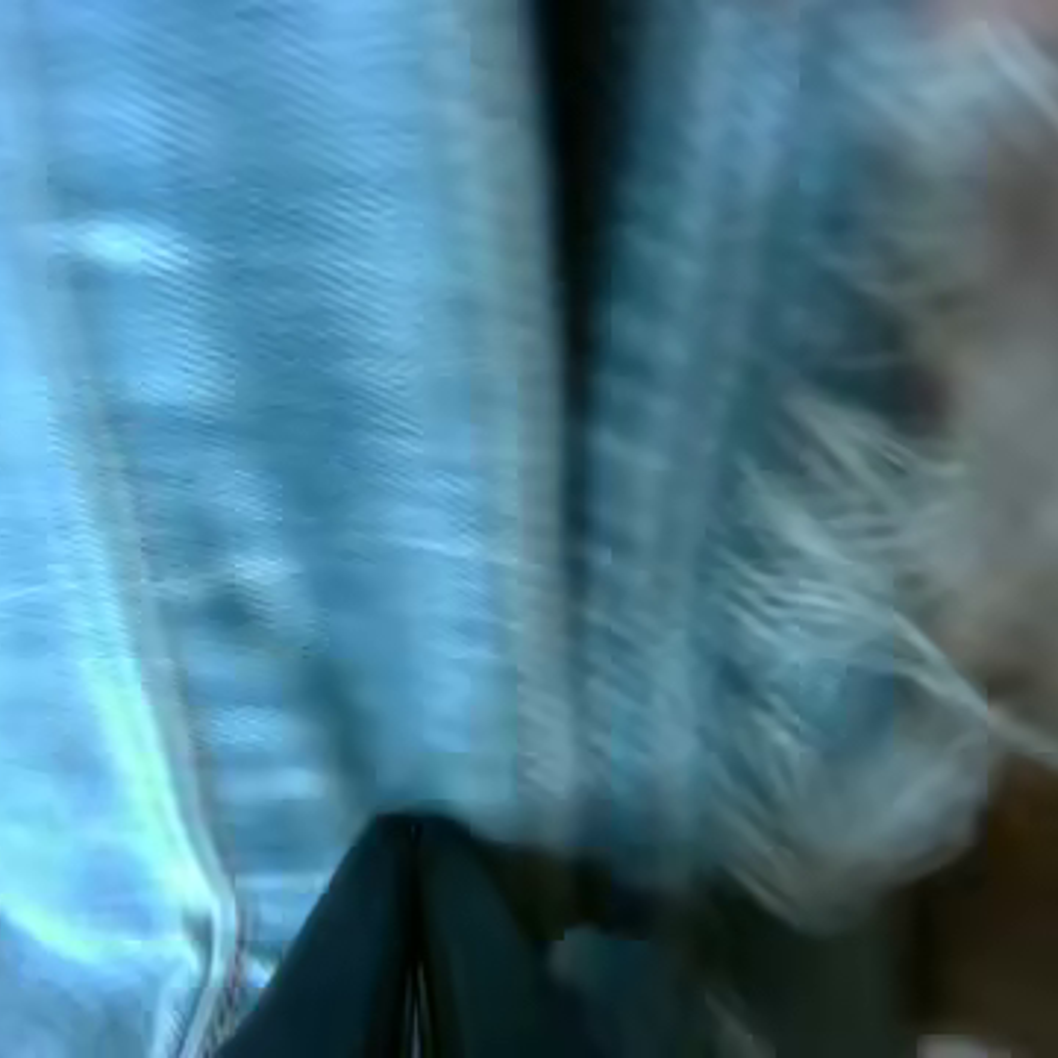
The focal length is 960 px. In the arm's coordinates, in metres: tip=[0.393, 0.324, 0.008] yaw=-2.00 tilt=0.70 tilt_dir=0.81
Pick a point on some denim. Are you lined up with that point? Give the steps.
Denim: at (210, 442)
Where the gripper would land if it went straight down: (481, 827)
Gap right in the picture ≈ -0.037 m
Gap up in the picture ≈ 0.040 m
Picture right, in the arm's axes = (cos(yaw), sin(yaw)) = (cos(-2.00), sin(-2.00)) = (-0.416, -0.909)
Picture up, in the arm's axes = (-sin(yaw), cos(yaw)) = (0.909, -0.416)
Move = gap right × picture right + gap up × picture up = -0.037 × (-0.416, -0.909) + 0.040 × (0.909, -0.416) = (0.052, 0.017) m
Goal = tip + move = (0.393, 0.324) + (0.052, 0.017) = (0.445, 0.341) m
Length of the move = √(0.052² + 0.017²) = 0.055 m
Lined up (within 0.02 m)? 0.055 ≥ 0.02, so no
